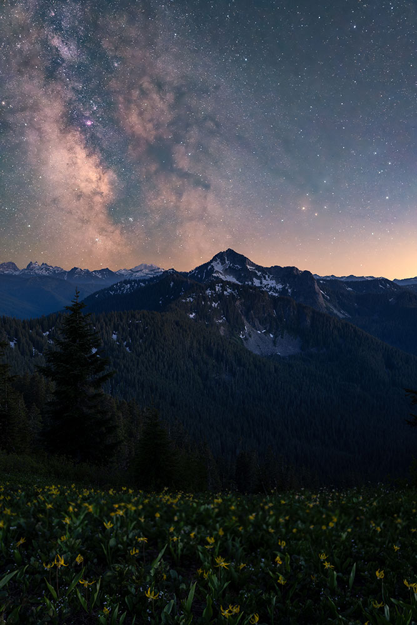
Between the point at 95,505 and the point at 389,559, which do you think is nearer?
the point at 389,559

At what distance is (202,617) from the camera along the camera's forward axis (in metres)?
2.83

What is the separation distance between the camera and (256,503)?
6.92 meters

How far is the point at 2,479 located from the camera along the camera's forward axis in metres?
9.24

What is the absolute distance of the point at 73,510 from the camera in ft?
16.7

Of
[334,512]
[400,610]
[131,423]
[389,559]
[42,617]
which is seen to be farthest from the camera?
[131,423]

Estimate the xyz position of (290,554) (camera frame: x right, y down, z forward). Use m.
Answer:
(1.27, 3.76, 4.46)

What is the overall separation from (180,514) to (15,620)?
10.4 feet

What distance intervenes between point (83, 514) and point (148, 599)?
214 centimetres

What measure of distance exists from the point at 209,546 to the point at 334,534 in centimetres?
241

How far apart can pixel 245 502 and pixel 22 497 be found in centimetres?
492

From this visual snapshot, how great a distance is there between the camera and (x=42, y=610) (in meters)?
2.82

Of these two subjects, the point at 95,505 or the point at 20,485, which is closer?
the point at 95,505

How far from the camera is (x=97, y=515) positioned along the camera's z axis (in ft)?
16.1

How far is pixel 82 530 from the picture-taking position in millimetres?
4375

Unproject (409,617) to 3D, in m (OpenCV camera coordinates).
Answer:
(1.91, 2.90, 2.72)

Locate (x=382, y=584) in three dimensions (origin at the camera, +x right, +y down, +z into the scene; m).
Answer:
(2.15, 3.36, 3.54)

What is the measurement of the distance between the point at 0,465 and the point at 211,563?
1160cm

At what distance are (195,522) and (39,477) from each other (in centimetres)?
845

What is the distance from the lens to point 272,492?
361 inches

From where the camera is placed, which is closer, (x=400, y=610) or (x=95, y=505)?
(x=400, y=610)

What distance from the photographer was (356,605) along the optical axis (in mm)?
3254

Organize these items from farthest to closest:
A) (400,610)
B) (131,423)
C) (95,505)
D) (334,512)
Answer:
(131,423) → (334,512) → (95,505) → (400,610)
